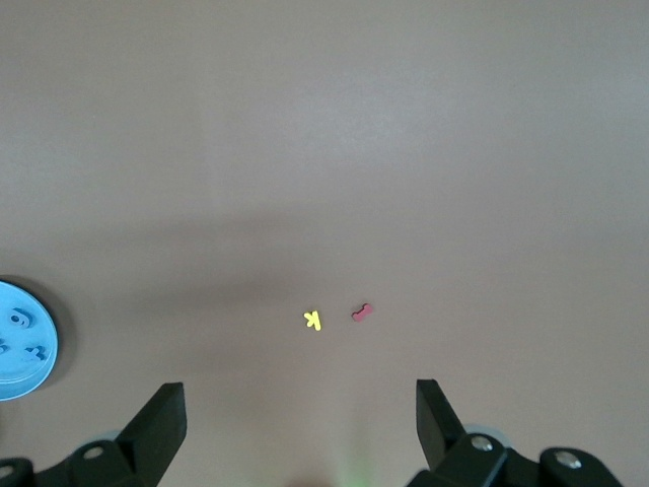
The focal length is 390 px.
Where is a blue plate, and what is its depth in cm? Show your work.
Pixel: (27, 332)
Endpoints: (28, 293), (28, 392)
Span in pixels = 392 - 293 = 99 px
Actual span ~ 15.8 cm
Distance = focal length * actual span / span in pixels = 390 * 15.8 / 99 = 62.2 cm
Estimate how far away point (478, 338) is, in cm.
67.3
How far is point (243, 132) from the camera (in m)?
0.582
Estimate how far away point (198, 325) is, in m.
0.637
